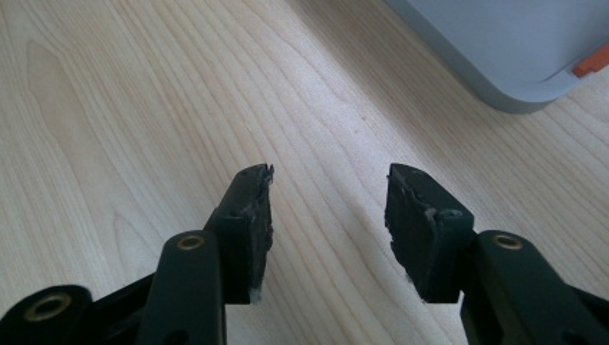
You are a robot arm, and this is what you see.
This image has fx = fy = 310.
[request] At what distance from the camera does the point at column 201, row 196 appear? Reply in plain English.
[reply] About 156 millimeters.
[request] At what distance from the camera does the point at column 38, row 134 appear? Reply in plain English.
[reply] About 175 millimeters.
[request] At what distance from the camera does the point at column 573, row 273 appear? Reply in plain English.
[reply] About 131 millimeters.
[request] At what distance from the camera does the point at column 68, row 117 appear? Reply in plain English.
[reply] About 175 millimeters.
[request] At what distance from the camera does the point at column 132, row 89 appear? Reply in plain English.
[reply] About 175 millimeters.
[request] At what distance from the camera does the point at column 96, row 291 appear? Reply in plain English.
[reply] About 150 millimeters.
[request] Could you tell me how far apart the point at column 132, row 89 and the point at column 38, row 134 really are? Reply in plain English.
[reply] Around 59 millimeters, point to point.
[request] I'd like the distance from the camera to the point at column 58, row 250. Reply in plain English.
[reply] Estimated at 157 millimeters.
